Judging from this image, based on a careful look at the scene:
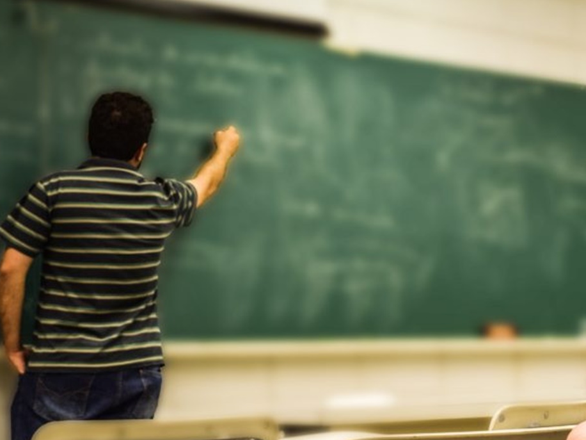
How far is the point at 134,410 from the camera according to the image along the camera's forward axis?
2400 mm

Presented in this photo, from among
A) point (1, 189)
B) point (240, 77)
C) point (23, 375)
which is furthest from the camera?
point (240, 77)

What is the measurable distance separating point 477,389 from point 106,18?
216 centimetres

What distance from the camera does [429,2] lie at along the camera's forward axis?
425 cm

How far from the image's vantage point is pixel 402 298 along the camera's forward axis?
4.10m

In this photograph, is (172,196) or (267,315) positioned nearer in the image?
(172,196)

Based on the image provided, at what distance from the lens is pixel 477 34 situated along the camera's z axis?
4381 millimetres

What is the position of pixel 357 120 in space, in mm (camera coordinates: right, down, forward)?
(262, -400, 4034)

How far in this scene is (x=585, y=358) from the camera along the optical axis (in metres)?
4.55

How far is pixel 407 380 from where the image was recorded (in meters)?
4.06

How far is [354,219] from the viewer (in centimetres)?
399

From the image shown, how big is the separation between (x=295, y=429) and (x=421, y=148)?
144 centimetres

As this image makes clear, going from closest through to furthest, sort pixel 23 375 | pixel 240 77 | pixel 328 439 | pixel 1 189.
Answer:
1. pixel 328 439
2. pixel 23 375
3. pixel 1 189
4. pixel 240 77

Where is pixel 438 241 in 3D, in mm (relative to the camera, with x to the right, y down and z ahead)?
(613, 89, 4208)

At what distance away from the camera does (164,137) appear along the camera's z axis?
3.51m

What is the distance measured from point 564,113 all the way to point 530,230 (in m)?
0.59

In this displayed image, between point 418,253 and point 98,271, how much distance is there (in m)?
2.03

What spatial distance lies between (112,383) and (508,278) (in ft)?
8.03

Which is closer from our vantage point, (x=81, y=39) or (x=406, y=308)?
(x=81, y=39)

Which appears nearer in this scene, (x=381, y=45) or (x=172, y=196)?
(x=172, y=196)

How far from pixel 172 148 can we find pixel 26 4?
70 centimetres

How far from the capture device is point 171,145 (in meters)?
3.52

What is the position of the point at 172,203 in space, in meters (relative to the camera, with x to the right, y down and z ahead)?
(-0.30, -0.04, 2.49)
